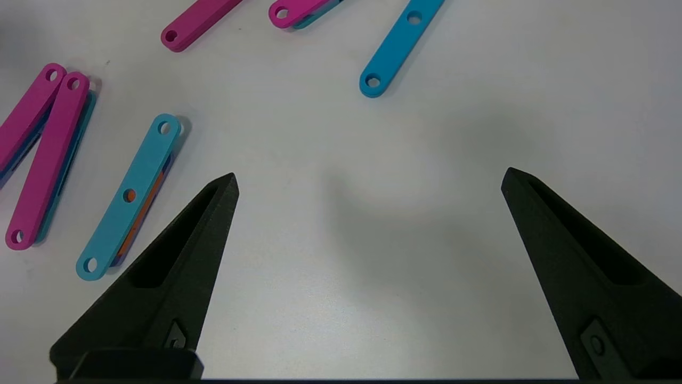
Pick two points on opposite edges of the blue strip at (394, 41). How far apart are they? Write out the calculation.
True size: about 1.9 cm
Opposite edges: (386, 36), (410, 51)
Apparent size = sqrt((410 - 386)^2 + (51 - 36)^2) = 28 px
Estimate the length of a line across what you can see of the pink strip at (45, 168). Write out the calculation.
True size: about 12.8 cm
Opposite edges: (16, 249), (80, 73)
Apparent size = sqrt((80 - 16)^2 + (249 - 73)^2) = 187 px
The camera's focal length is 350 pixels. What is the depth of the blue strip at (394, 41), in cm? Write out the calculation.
Depth = focal length * true size / apparent size = 350 * 1.9 / 28 = 23.8 cm
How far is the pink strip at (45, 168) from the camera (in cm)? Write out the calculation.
Depth = focal length * true size / apparent size = 350 * 12.8 / 187 = 24.0 cm
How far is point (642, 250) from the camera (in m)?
0.192
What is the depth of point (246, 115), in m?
0.236
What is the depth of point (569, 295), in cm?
8.6
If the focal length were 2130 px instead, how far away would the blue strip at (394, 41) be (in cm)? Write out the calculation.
Depth = focal length * true size / apparent size = 2130 * 1.9 / 28 = 144.5 cm
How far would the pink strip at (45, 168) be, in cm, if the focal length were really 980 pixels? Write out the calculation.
Depth = focal length * true size / apparent size = 980 * 12.8 / 187 = 67.1 cm
